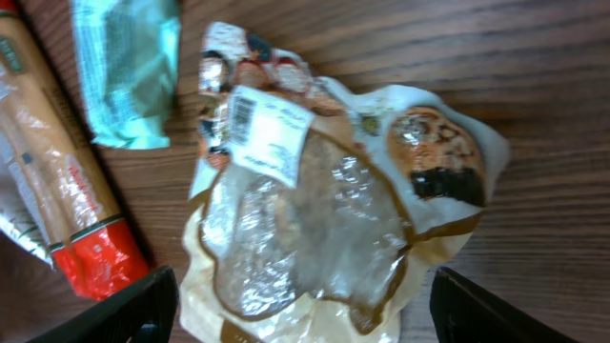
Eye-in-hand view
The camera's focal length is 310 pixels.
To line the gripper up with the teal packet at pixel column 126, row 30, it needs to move 100 millimetres left.
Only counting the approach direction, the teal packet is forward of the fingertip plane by 118 millimetres.
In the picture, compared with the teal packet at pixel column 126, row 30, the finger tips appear lower.
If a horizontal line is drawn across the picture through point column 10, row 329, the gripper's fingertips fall above it.
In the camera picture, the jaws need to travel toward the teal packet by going up.
